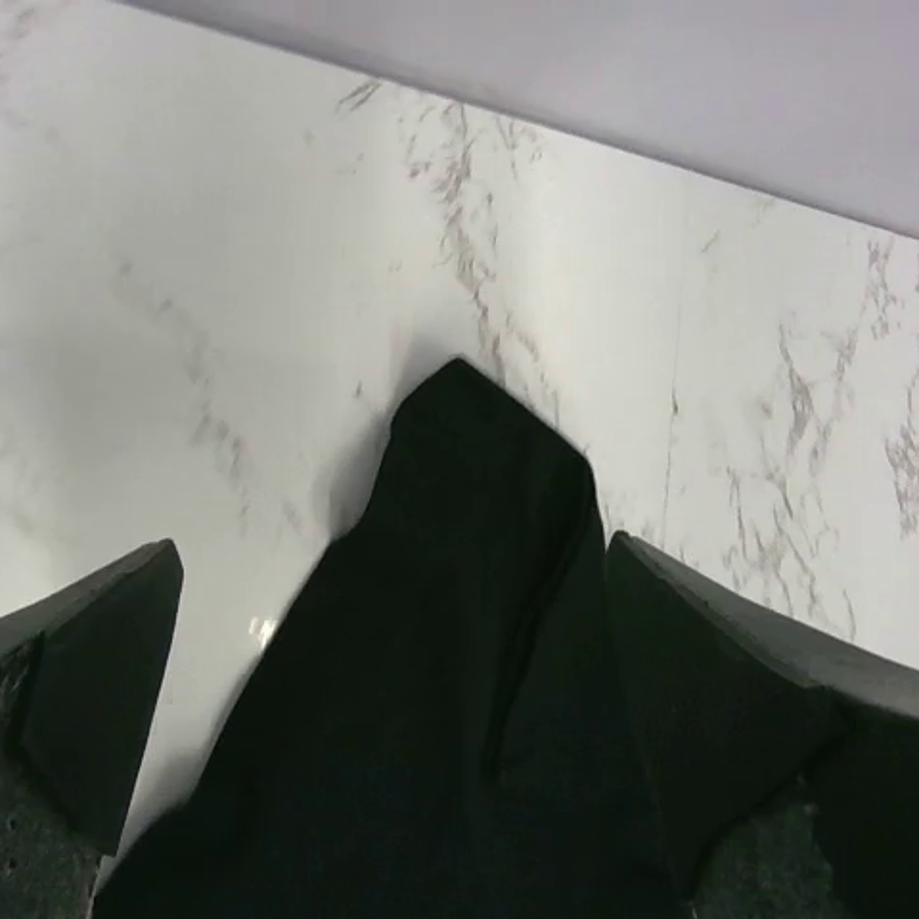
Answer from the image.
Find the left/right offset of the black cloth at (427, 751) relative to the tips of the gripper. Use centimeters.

Right by 1.2 centimeters

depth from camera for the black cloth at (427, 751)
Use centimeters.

24.1 centimeters

